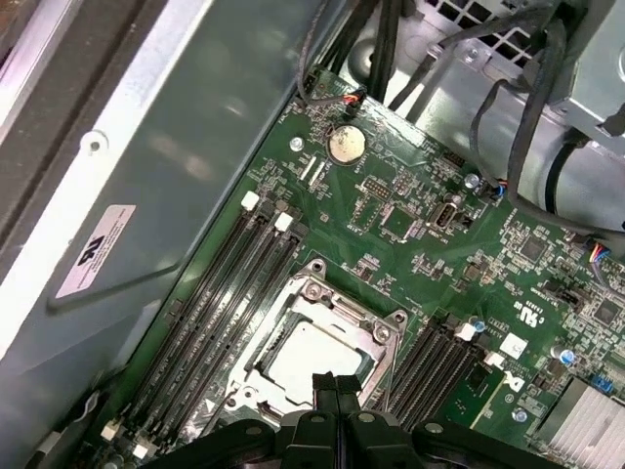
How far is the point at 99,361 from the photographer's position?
19.2cm

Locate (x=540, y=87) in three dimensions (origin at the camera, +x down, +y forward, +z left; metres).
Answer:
(-0.059, 0.147, -0.088)

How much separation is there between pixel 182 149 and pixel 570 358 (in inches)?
9.17

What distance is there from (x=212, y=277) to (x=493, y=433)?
19.1cm

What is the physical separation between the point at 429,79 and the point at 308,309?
6.10 inches

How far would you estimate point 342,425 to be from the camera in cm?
11.3

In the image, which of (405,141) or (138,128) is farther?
(405,141)

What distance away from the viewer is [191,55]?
96 mm

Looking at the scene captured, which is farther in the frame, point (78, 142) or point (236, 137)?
point (236, 137)

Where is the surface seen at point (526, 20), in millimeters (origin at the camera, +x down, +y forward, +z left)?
(-106, 184, -103)

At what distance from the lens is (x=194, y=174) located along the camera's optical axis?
0.152m

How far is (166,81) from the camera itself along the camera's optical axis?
0.071 metres

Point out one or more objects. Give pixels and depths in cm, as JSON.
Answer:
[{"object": "chip", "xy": [311, 361], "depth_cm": 21.8}, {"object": "motherboard", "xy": [430, 235], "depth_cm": 22.2}]

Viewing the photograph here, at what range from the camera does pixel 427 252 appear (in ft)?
0.731

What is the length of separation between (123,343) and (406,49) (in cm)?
24.0

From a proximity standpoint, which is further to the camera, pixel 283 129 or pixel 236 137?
pixel 283 129

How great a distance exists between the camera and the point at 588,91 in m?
0.136

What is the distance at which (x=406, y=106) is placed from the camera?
233mm
